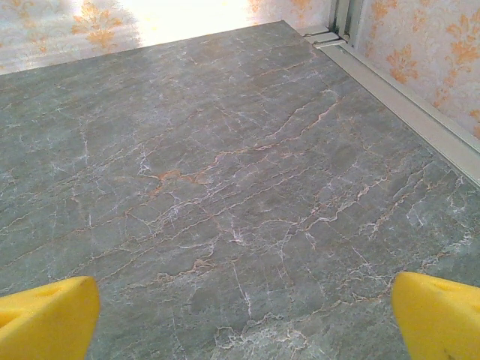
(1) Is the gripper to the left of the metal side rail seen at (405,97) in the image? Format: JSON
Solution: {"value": true}
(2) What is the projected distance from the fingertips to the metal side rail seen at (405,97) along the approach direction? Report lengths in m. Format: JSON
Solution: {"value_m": 0.25}
